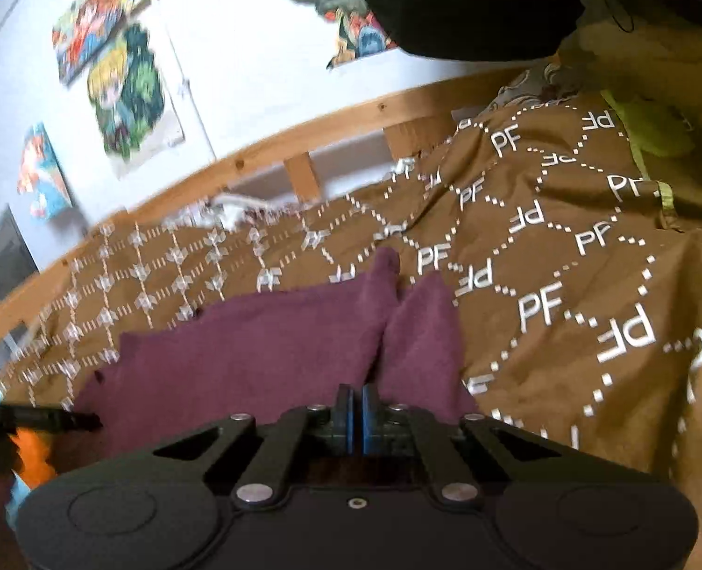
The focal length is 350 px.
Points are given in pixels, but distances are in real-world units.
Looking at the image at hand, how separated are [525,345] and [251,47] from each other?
2.332 feet

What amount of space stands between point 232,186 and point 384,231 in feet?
1.42

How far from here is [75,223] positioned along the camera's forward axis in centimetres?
84.8

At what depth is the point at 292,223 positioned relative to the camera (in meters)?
0.50

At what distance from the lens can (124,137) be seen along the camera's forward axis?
69.0cm

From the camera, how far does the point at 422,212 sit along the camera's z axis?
37.0 centimetres

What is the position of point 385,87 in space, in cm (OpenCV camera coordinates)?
(6.1, -37.2, 57.6)

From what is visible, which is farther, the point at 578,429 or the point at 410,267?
the point at 410,267

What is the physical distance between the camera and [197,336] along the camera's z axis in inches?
14.75

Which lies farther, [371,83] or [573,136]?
[371,83]

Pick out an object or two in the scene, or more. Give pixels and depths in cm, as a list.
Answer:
- garment (270, 340): 32.8 cm

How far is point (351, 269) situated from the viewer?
37.0cm

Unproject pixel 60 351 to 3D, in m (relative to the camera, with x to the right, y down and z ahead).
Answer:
(-0.466, 0.096, 0.407)

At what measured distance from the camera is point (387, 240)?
0.37 meters

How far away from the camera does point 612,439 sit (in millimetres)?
111

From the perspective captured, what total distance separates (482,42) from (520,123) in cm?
9.9

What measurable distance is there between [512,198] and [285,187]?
47.8 cm

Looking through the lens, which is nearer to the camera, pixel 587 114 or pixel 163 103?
pixel 587 114
